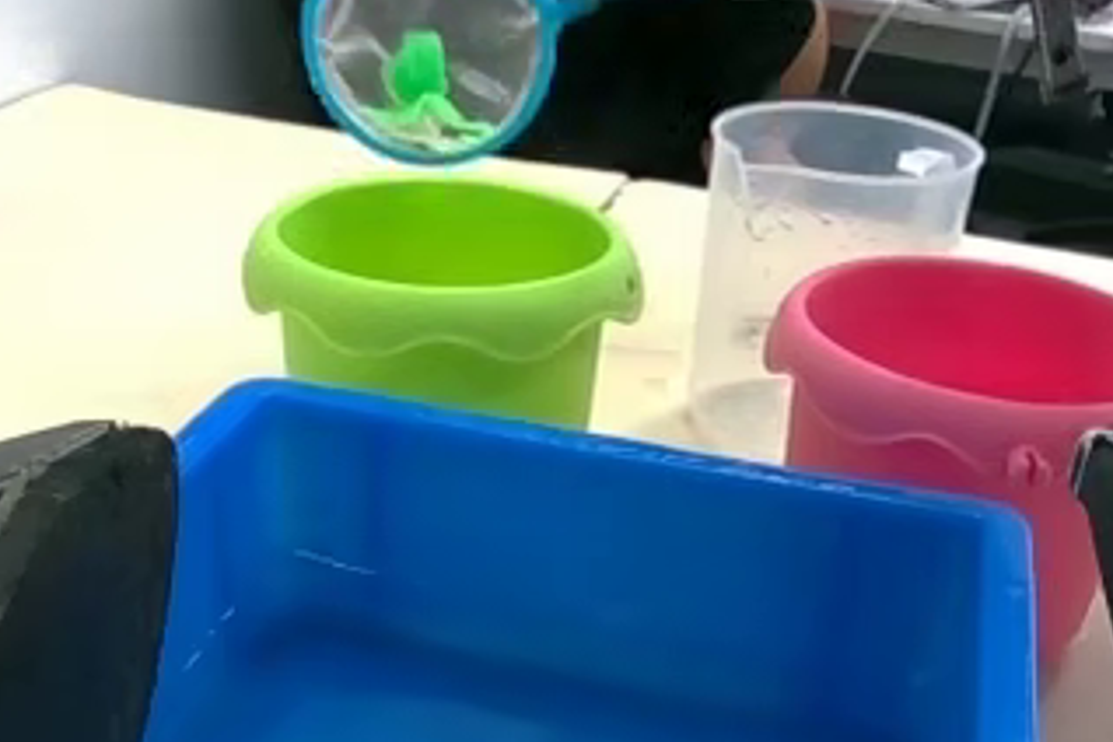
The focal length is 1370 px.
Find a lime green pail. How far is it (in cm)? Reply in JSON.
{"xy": [467, 323], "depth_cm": 36.1}
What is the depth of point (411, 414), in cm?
32.5
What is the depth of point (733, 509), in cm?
30.6
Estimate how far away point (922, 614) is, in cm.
29.9
